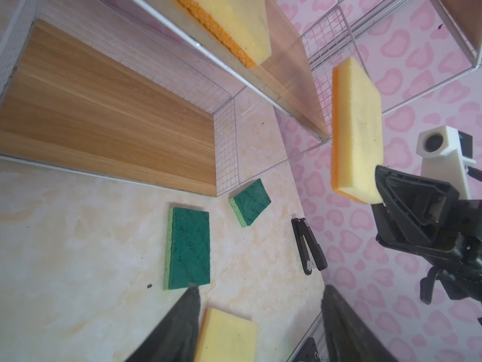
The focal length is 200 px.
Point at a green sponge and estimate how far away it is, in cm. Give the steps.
Position in the image: (187, 260)
Opposite edges: (166, 248), (209, 248)
Apparent size = 209 - 166 = 43 px
Actual size ≈ 7.0 cm
Distance = focal length · actual size / apparent size = 200 · 7.0 / 43 = 32.6 cm
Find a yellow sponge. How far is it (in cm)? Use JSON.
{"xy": [356, 102], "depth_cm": 17.8}
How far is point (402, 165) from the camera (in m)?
0.585
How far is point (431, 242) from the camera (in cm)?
19.0
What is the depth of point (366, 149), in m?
0.180
